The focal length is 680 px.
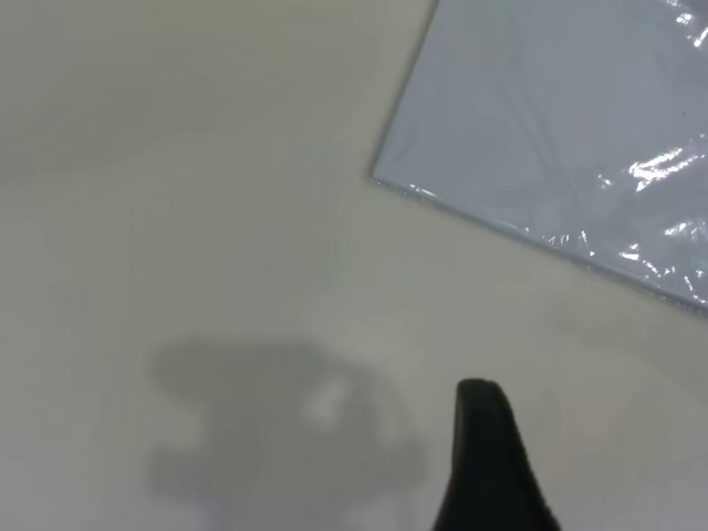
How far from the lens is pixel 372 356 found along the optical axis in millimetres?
426

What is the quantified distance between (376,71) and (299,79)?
0.169 feet

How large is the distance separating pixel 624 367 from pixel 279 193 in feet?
0.82

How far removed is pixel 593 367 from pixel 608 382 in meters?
0.01

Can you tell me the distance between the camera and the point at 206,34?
44.1 centimetres

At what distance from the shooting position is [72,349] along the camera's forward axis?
0.41 m

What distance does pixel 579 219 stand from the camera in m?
0.45

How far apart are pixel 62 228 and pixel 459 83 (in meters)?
0.27

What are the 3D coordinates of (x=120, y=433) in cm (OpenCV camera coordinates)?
(-14.3, 9.5, 40.6)

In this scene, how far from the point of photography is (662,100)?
1.518ft

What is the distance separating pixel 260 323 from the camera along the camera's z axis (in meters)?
0.42

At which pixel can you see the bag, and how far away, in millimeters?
(564, 122), 455 millimeters

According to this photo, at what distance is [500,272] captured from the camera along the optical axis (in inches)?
17.32

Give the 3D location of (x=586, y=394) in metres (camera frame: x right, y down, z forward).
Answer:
(0.144, 0.077, 0.436)

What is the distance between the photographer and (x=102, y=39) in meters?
0.43
